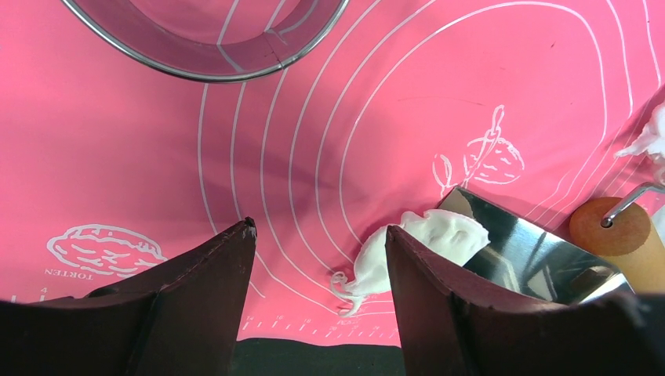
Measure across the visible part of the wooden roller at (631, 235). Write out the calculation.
True span ≈ 3.4 cm
Edges: (611, 262), (648, 215)
Span in pixels = √((648 − 611)² + (262 − 215)²) = 60 px
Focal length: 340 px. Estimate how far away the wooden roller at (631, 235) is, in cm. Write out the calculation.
Depth = focal length × true span ÷ span in pixels = 340 × 3.4 ÷ 60 = 19.3 cm
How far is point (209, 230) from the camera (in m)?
0.153
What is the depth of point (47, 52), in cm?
10.0
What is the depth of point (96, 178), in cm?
12.6
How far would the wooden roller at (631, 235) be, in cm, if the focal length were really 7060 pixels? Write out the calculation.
Depth = focal length × true span ÷ span in pixels = 7060 × 3.4 ÷ 60 = 400.1 cm
